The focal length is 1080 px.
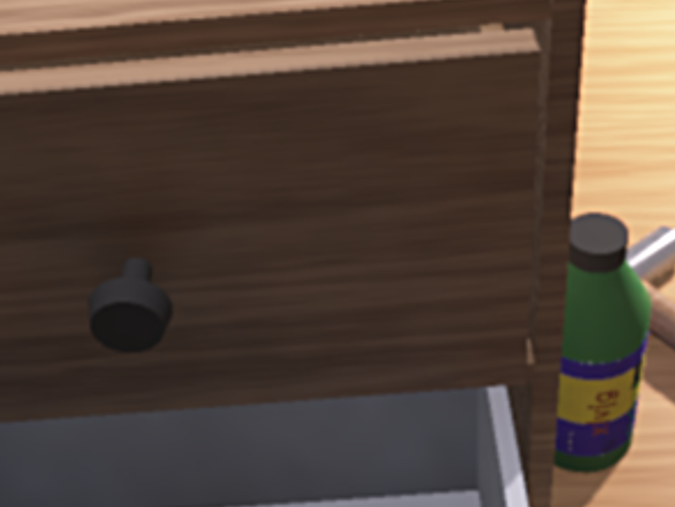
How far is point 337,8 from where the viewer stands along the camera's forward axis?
318 millimetres

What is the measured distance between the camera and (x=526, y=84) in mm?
323

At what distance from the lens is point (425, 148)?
339 millimetres

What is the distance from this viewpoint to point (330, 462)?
559 millimetres

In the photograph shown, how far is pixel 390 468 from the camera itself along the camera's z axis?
1.851 feet

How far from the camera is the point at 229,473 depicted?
56.4 centimetres
